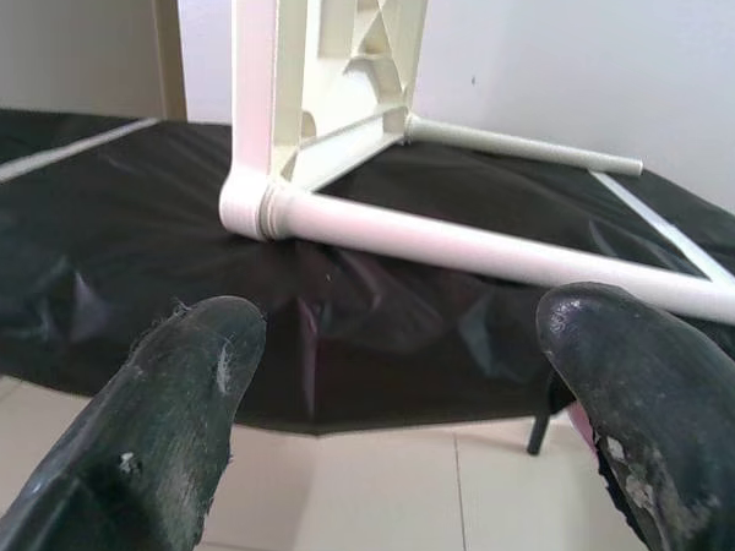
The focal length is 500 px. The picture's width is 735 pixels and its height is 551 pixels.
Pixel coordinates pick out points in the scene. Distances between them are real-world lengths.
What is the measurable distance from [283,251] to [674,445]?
0.336 meters

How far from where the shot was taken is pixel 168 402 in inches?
2.53

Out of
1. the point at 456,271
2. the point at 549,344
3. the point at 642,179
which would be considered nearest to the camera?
the point at 549,344

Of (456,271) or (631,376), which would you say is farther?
(456,271)

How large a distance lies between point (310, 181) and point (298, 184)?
0.033 m

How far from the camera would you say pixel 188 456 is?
6.6 centimetres

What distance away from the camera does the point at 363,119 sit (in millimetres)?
587

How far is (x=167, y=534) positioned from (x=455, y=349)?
9.74 inches

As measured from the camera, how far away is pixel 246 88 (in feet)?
1.197

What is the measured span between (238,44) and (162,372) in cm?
34.6

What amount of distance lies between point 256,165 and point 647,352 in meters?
0.347

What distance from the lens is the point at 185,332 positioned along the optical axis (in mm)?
75

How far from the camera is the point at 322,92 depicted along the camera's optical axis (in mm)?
453

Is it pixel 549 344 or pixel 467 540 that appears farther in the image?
pixel 467 540

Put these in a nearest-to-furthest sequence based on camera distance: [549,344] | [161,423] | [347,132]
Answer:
[161,423], [549,344], [347,132]

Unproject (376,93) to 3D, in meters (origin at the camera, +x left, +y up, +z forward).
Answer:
(-0.012, 0.233, 0.622)

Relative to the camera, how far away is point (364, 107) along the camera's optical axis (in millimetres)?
581

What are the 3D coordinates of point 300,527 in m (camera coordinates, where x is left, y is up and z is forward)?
(0.130, -0.491, 0.967)

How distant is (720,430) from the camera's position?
0.061 meters

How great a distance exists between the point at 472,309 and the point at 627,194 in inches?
18.36

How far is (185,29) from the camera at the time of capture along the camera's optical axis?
0.846 meters

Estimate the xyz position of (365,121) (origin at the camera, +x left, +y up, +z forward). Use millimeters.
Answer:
(2, 190, 603)
